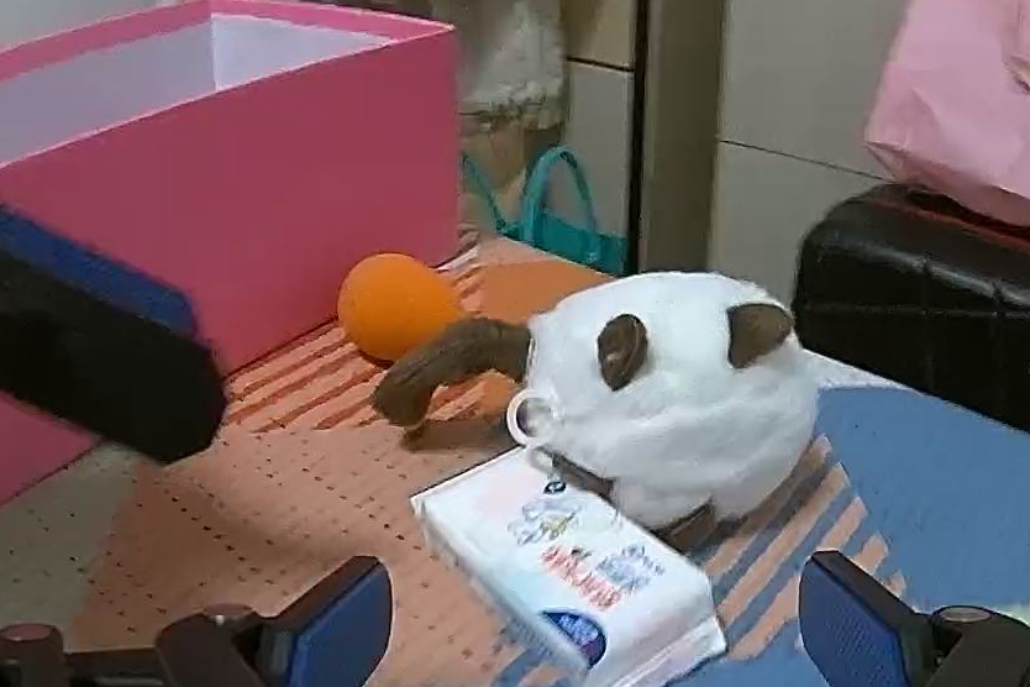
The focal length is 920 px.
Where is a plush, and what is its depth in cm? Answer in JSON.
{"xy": [681, 392], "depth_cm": 23.6}
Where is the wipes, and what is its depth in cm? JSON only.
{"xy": [569, 577], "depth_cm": 22.7}
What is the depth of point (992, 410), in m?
0.787
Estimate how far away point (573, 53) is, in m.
1.307
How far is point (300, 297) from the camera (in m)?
0.356
